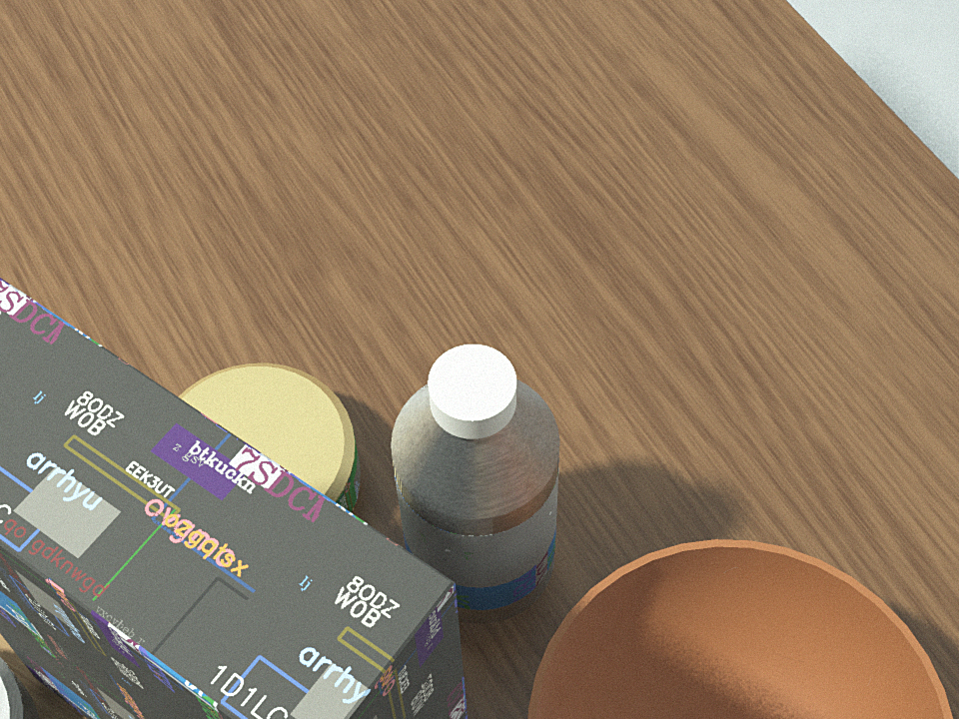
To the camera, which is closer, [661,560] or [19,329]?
[19,329]

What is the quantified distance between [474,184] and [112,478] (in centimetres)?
35.6

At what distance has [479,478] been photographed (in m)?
0.54

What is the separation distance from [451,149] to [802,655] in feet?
0.99

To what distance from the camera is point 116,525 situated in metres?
0.42

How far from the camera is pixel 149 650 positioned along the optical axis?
15.85 inches

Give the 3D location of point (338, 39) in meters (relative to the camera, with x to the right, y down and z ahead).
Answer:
(-0.073, -0.165, 0.800)

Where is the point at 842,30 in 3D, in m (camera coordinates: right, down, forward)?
(0.455, -0.412, 1.949)

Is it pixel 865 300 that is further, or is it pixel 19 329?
pixel 865 300

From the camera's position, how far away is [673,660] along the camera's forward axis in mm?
610

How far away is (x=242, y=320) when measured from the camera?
0.71m

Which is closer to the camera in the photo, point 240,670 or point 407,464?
point 240,670

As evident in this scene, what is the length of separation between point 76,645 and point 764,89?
46.0 centimetres

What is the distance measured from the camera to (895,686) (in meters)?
0.57

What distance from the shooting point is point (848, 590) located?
575 millimetres

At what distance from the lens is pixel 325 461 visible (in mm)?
635

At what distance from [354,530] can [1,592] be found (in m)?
0.14
